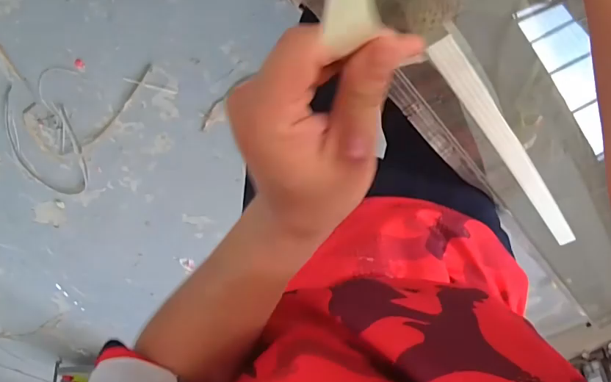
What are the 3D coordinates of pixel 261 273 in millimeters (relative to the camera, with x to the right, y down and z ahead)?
(-28, 50, 272)

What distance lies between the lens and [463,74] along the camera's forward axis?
0.39 metres

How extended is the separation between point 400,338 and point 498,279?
274mm

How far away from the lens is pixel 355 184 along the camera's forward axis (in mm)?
227

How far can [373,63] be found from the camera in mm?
189

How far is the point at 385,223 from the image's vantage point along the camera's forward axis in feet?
1.51

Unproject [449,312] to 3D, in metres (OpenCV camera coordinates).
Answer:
(0.093, 0.084, 0.286)

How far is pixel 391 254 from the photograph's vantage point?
0.45m

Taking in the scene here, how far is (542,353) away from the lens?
0.780ft

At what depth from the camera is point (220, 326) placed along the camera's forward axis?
0.29 m

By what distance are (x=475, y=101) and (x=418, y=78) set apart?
0.07 meters

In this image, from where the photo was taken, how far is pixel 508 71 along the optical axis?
1.32m

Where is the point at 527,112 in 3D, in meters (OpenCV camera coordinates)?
(0.791, -0.274, 1.463)

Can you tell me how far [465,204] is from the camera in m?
0.52
